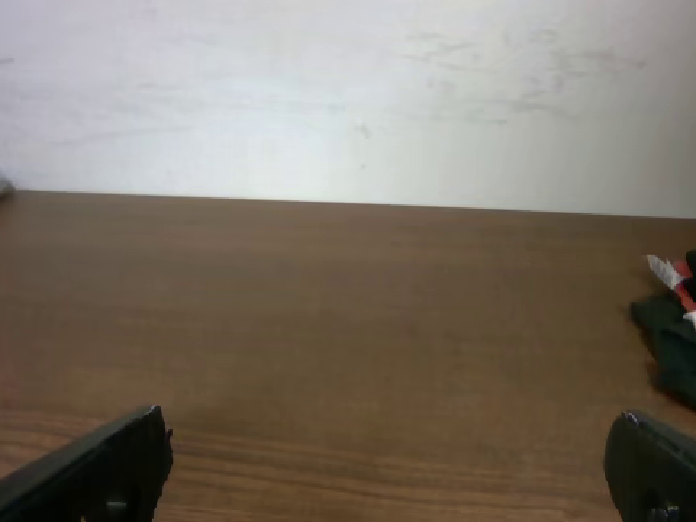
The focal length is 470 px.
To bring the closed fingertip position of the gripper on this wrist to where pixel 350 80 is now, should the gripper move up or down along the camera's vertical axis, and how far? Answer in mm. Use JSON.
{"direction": "up", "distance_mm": 248}

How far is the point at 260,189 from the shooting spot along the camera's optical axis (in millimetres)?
649

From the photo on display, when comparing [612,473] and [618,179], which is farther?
[618,179]

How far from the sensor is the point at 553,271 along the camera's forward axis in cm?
46.9

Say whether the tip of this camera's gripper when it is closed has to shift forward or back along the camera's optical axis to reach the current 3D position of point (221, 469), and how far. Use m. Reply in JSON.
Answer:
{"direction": "forward", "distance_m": 0.197}

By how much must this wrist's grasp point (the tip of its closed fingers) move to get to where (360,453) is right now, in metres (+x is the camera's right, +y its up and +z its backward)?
(0.000, -0.086, -0.200)

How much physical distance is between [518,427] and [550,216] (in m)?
0.355

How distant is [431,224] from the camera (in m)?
0.574

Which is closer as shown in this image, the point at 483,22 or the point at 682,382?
the point at 682,382

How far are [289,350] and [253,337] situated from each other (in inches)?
1.42

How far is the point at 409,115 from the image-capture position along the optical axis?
1.854ft

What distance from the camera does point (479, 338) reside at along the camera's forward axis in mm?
385

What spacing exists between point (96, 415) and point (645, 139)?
24.17 inches

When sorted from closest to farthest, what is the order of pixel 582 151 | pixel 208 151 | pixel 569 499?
pixel 569 499
pixel 582 151
pixel 208 151

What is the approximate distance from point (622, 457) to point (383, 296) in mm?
359

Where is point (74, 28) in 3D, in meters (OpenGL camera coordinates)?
(-0.322, 0.276, -0.581)

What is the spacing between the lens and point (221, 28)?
0.553m

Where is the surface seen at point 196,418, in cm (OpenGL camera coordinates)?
(-10.2, -10.6, -32.7)

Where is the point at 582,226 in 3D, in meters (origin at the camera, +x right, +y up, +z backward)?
(0.288, 0.042, -0.555)

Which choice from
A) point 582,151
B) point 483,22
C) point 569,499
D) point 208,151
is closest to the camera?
point 569,499

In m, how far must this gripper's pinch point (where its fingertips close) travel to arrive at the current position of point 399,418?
0.235

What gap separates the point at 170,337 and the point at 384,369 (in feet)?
0.597

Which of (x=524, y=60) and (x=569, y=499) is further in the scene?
(x=524, y=60)

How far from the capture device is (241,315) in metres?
0.426

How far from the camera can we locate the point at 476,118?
0.552 m

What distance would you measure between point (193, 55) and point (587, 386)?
1.802 ft

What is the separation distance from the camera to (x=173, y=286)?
47.1 cm
